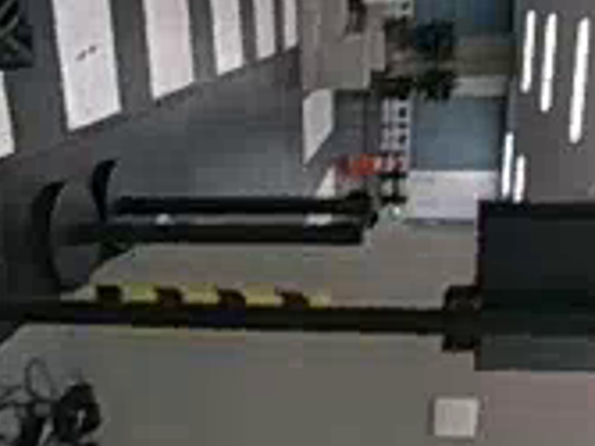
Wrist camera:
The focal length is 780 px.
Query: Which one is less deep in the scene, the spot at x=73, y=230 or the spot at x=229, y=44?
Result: The spot at x=73, y=230.
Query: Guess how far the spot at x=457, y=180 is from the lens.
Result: 1421 cm.
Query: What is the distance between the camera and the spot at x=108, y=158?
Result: 265 cm.
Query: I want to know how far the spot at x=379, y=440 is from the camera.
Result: 229 cm.
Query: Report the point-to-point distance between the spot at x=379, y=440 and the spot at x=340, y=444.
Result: 12 cm.
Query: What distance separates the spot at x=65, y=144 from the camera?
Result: 236 cm.
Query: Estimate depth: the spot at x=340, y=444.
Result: 231 cm.
